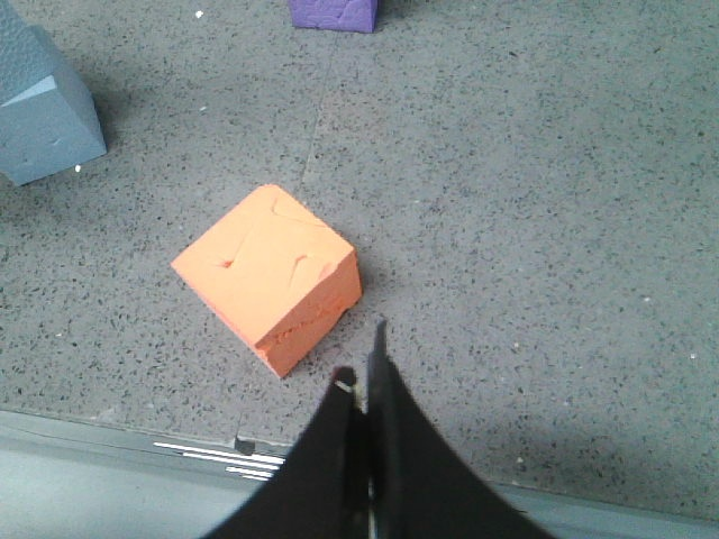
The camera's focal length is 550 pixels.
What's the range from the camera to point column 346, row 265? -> 25.8 cm
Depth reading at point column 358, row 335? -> 29.6 cm
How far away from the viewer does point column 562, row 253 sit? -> 31.0 cm
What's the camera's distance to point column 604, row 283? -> 30.0 cm
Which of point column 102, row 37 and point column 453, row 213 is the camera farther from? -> Point column 102, row 37
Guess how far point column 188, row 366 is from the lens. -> 29.6 cm
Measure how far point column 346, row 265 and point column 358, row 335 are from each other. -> 5.4 cm
